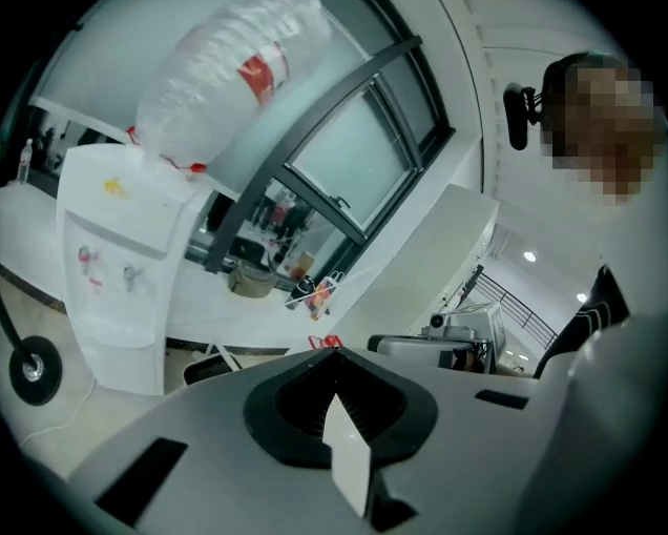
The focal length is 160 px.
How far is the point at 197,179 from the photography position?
0.790ft

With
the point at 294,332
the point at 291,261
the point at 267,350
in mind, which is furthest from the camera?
the point at 291,261

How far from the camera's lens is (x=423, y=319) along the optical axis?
95.2cm

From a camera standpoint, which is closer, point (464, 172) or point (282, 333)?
point (282, 333)

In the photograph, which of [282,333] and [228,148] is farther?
[282,333]

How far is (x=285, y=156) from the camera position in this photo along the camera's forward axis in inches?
26.22

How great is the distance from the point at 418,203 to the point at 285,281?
118.5 cm

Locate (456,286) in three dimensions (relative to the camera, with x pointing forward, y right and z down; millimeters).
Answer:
(1063, 963, 148)

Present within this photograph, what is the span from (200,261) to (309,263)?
825 millimetres

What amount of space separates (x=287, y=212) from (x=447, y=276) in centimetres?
110.5

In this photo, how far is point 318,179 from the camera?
0.89m

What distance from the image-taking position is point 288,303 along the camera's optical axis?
978mm

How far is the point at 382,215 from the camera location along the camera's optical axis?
1.24 m

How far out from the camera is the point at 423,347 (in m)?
0.11

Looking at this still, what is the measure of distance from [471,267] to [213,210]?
72.47 inches

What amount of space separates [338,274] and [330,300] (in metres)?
0.27

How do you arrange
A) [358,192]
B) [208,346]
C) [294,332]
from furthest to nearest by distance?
[358,192], [294,332], [208,346]

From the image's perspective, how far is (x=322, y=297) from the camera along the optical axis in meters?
1.11

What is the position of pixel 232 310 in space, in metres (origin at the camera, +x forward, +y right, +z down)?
(0.718, -0.518, 0.220)

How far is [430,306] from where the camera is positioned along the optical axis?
87.4 centimetres

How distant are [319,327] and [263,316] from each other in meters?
0.44

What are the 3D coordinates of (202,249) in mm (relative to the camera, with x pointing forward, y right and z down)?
(734, -733, -100)
